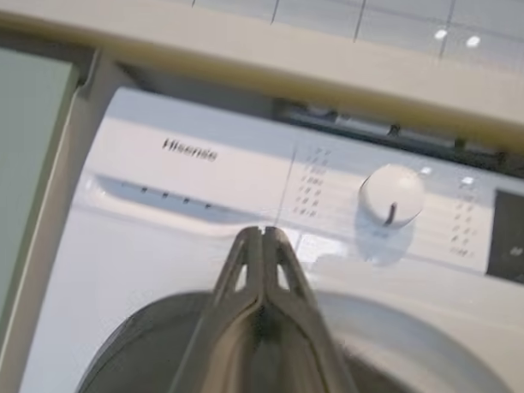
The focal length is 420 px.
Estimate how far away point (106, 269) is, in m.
0.39
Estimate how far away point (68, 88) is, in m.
0.39
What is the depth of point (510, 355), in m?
0.34
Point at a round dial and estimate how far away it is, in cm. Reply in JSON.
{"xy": [390, 193], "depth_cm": 35.7}
